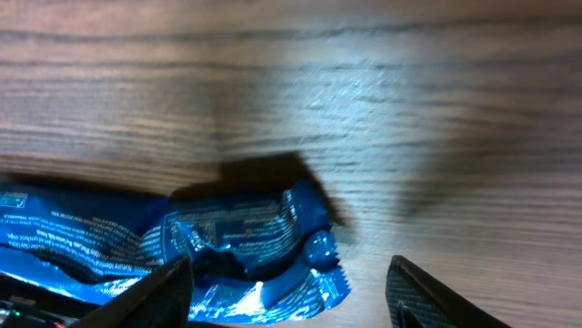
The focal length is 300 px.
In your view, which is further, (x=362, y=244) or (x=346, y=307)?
(x=346, y=307)

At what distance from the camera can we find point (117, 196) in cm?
12.8

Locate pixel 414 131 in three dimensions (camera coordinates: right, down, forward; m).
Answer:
(0.030, -0.007, 0.071)

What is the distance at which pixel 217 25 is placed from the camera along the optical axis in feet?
0.202

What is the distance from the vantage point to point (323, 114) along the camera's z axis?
7.3 centimetres

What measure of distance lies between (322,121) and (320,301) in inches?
2.48

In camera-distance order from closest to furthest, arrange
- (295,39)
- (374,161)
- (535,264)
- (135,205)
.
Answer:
(295,39) < (374,161) < (535,264) < (135,205)

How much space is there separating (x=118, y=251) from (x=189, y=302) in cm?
4.4

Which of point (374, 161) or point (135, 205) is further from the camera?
point (135, 205)

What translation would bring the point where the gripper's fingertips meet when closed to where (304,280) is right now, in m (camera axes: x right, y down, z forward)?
(0.005, 0.004, 0.004)

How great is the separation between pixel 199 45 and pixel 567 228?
0.112 m

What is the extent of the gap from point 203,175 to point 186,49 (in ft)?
0.163

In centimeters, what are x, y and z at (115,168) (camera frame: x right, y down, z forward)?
(-6.9, 0.2, 11.7)

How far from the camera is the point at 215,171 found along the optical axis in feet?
0.336

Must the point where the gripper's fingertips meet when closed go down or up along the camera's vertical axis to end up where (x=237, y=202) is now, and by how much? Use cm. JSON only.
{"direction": "up", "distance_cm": 2.1}

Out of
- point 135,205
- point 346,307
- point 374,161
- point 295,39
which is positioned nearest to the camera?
point 295,39

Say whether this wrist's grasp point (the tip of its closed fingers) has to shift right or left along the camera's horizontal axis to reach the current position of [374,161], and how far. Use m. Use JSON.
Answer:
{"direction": "right", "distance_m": 0.024}

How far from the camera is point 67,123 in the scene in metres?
0.101

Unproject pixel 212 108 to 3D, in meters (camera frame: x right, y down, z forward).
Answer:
(-0.021, -0.015, 0.080)

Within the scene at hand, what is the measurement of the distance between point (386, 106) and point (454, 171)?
2.8cm

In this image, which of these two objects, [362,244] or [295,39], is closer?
[295,39]

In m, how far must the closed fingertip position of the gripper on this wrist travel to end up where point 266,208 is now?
0.021

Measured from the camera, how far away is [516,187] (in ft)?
0.252

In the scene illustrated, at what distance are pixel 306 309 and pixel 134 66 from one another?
92 mm

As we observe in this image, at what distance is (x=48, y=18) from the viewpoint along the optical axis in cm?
7.0

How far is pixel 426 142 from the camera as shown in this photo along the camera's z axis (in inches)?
2.85

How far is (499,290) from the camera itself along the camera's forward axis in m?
0.121
